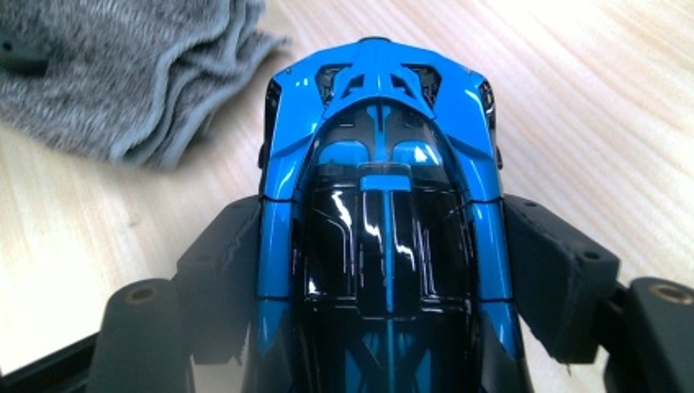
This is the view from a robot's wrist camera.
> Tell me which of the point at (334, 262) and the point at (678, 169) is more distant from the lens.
the point at (678, 169)
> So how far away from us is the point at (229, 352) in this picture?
6.7cm
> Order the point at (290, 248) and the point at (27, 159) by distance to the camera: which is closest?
the point at (290, 248)
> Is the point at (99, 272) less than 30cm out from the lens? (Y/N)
Y
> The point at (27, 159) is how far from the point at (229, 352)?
17.0cm
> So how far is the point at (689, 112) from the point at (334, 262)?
18.4cm
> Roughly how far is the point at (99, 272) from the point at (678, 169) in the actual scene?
24.4cm
